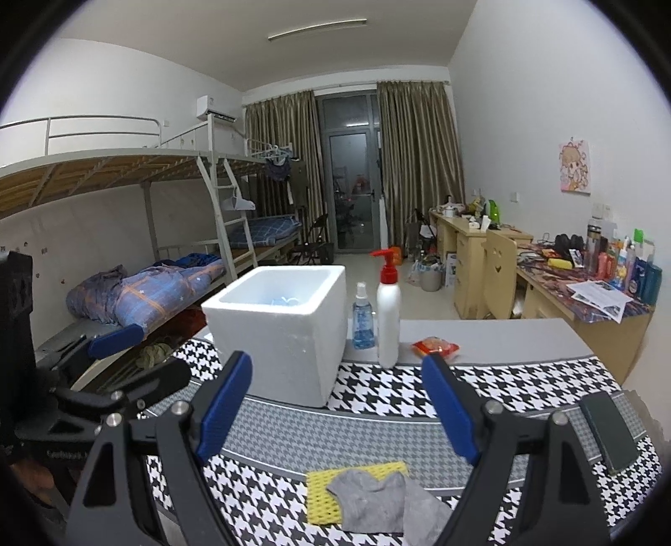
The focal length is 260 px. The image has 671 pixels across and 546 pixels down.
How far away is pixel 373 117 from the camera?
3297 millimetres

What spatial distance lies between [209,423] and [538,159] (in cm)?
209.8

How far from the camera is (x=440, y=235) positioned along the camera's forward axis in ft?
9.01

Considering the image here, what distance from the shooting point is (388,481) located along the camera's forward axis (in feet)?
0.68

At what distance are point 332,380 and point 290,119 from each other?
4118 millimetres

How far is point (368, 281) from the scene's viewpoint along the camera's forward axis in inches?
115.96

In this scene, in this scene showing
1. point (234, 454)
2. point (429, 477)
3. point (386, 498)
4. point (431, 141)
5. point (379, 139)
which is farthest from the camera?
point (379, 139)

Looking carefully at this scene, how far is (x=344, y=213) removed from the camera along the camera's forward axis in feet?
13.09

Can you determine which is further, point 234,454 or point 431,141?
point 431,141

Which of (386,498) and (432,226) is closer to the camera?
(386,498)

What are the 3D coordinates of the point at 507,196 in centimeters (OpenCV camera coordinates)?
(157.3, -82.0, 188.1)

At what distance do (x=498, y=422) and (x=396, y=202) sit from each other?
3.80 metres

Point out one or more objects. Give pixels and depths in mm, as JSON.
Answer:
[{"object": "houndstooth mat", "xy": [399, 395], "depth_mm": 357}, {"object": "yellow cloth", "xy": [323, 496], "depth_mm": 203}, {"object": "grey sock", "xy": [378, 500], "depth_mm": 189}, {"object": "bench", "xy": [503, 336], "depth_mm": 453}]

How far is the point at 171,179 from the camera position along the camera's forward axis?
2292mm

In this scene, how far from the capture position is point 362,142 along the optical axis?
11.535 ft

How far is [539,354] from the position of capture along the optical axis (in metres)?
0.37

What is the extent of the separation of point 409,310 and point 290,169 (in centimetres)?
219.5

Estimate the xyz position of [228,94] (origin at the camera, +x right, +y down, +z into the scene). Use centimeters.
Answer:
(-171.6, -304.2, 298.5)
